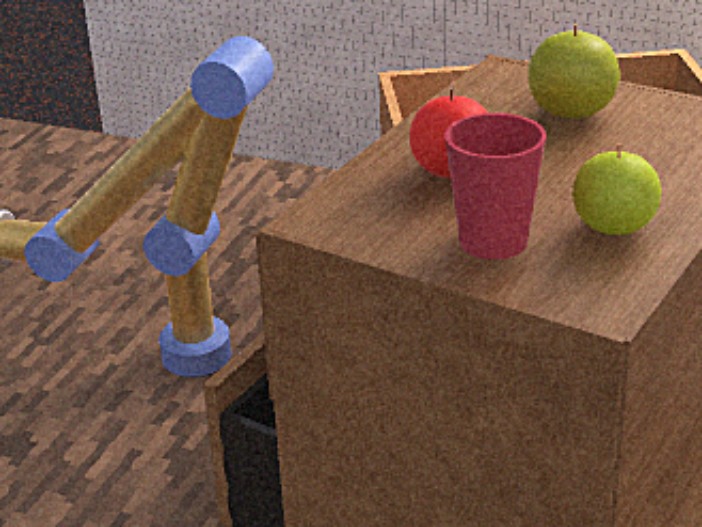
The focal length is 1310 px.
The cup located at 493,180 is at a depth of 87 centimetres.
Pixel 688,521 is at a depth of 110 centimetres.
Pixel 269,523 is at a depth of 114 centimetres.
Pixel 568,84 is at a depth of 105 centimetres.
